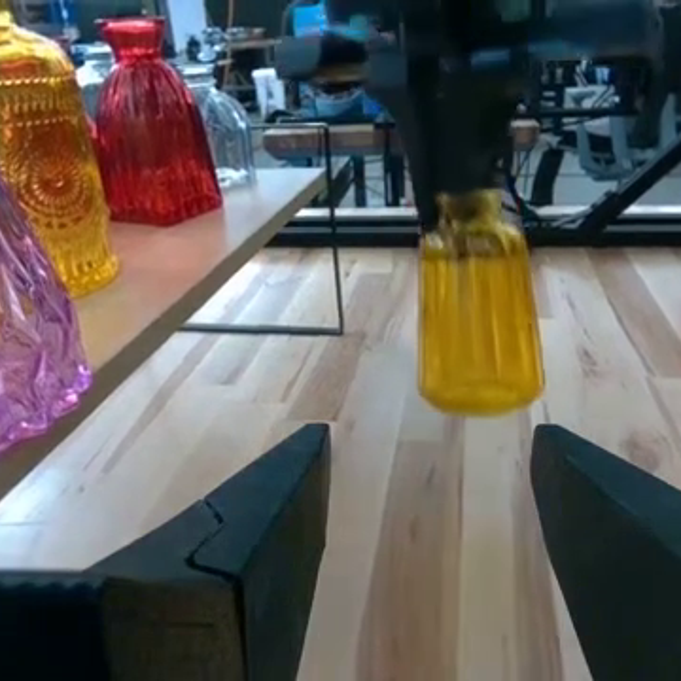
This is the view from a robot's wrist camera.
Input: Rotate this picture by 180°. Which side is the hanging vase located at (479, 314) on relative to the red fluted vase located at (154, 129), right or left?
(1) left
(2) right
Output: 1
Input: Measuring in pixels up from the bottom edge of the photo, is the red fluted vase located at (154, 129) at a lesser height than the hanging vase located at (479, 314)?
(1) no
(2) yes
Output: 1
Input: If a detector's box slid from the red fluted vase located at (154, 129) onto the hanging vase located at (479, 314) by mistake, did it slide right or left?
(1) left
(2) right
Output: 2
